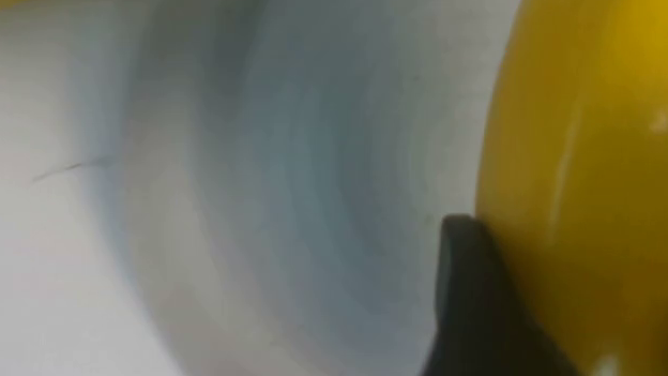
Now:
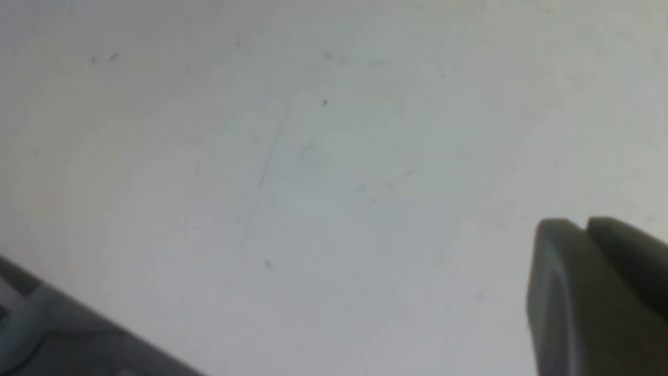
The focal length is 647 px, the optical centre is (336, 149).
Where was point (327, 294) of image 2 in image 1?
out of view
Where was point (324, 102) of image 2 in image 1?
out of view
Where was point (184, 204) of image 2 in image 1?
out of view
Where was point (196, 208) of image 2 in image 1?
out of view
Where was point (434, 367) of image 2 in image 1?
out of view
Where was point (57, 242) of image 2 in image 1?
out of view
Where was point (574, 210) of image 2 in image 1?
out of view
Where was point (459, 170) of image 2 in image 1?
out of view
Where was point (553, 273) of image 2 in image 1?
on the gripper
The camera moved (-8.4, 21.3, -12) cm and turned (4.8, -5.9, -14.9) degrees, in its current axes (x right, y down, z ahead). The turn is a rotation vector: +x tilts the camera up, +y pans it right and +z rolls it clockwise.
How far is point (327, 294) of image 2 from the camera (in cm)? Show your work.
In image 1: out of view, so can't triangulate
Depth by eye ≈ 33.6 cm
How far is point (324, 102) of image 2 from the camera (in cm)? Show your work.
In image 1: out of view, so can't triangulate
Depth by eye ≈ 33.4 cm
